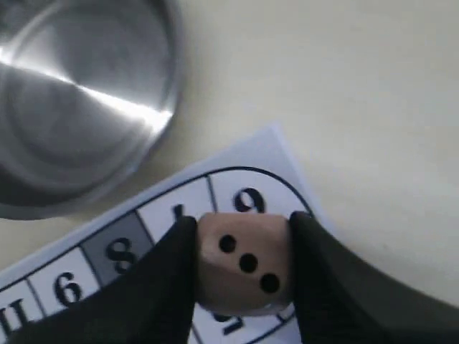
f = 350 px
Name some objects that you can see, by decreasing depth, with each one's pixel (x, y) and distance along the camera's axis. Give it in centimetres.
- metal bowl: [88, 87], 25.3 cm
- white number board: [258, 174], 23.5 cm

